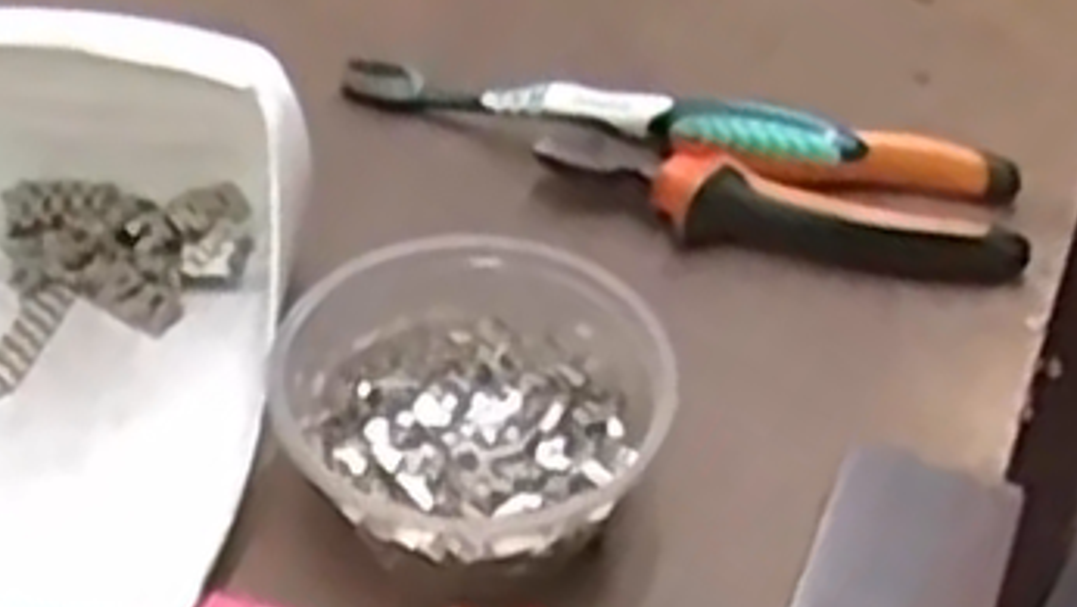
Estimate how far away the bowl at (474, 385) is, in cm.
53.2
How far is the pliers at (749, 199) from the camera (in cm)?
62.6
